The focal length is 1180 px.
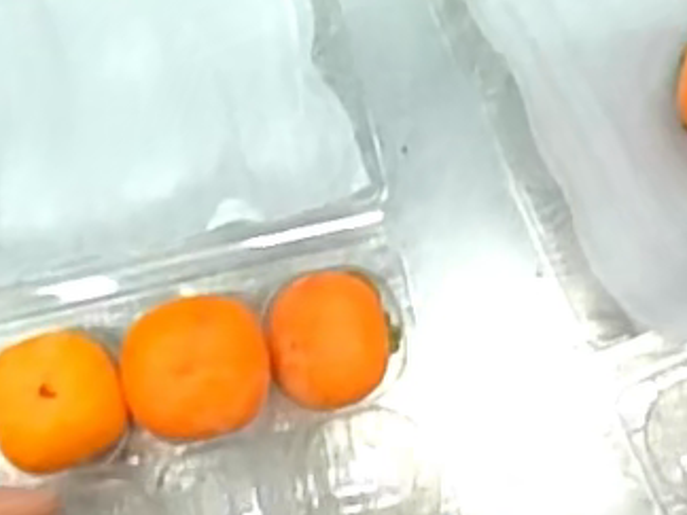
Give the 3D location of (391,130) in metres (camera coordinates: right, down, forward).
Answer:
(0.019, -0.051, 0.473)

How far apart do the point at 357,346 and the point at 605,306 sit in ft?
0.325

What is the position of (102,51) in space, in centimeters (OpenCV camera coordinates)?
(-9.5, -8.1, 46.4)

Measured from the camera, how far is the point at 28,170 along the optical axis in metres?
0.458

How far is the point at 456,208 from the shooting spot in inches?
18.52

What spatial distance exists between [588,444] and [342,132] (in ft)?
0.506

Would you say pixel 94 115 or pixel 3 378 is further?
pixel 94 115

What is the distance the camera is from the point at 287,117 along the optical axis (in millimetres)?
466

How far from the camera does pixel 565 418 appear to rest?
1.531 ft

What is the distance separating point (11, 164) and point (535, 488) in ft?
0.792

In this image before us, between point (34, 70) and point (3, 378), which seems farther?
point (34, 70)

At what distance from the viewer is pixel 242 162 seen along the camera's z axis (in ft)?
1.521

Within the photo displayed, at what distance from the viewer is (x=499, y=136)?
0.458m

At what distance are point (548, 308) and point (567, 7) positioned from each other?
11.8cm

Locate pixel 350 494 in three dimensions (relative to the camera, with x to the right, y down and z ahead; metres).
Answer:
(0.003, 0.092, 0.454)

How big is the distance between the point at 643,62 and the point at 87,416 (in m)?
0.252

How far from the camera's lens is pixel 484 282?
18.46 inches

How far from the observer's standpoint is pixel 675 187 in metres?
0.465

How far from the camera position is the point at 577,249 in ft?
1.482

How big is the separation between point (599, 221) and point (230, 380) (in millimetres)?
152

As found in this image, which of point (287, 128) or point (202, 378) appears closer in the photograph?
point (202, 378)
